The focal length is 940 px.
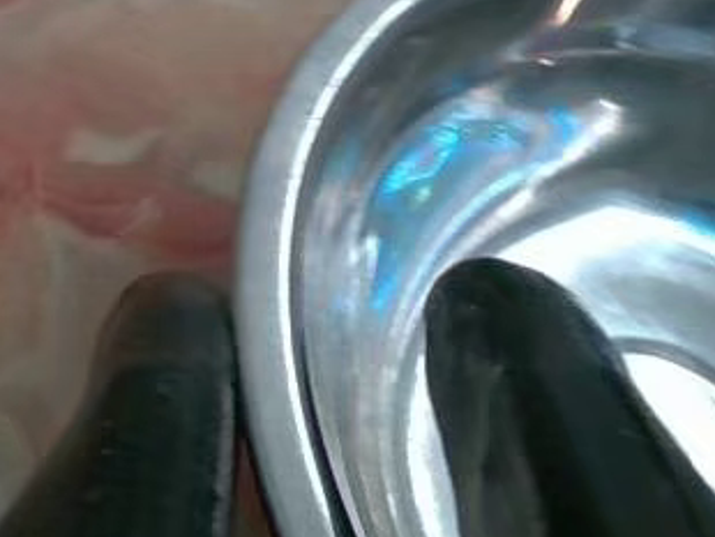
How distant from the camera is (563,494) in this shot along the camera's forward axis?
0.07 metres

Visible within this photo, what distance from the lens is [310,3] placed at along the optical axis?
0.20 metres

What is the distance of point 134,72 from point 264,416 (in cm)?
10.2

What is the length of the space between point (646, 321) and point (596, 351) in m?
0.09

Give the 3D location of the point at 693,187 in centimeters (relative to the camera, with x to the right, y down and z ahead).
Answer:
(5.9, -1.4, 17.2)

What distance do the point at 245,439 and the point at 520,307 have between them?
2.9 cm

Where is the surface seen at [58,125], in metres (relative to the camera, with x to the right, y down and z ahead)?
(-0.053, -0.025, 0.161)

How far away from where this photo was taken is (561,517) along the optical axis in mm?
65

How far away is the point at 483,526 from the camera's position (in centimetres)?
7.9

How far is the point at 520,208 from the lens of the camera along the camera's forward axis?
165 millimetres

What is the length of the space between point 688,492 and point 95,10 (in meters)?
0.15

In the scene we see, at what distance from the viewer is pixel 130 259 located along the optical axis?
5.89 inches

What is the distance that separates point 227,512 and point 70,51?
0.13 meters

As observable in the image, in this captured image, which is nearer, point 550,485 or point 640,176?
point 550,485

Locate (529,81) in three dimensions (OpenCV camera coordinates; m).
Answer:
(0.028, -0.031, 0.156)

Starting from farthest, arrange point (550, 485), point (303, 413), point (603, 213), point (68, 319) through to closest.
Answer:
1. point (603, 213)
2. point (68, 319)
3. point (303, 413)
4. point (550, 485)

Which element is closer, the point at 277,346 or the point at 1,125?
the point at 277,346

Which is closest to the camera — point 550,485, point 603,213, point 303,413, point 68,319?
point 550,485

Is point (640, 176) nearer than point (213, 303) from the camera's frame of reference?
No

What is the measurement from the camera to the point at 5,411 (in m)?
0.13

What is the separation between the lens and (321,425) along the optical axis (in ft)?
0.30

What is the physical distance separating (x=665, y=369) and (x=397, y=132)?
0.06m

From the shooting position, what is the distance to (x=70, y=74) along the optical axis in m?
0.17
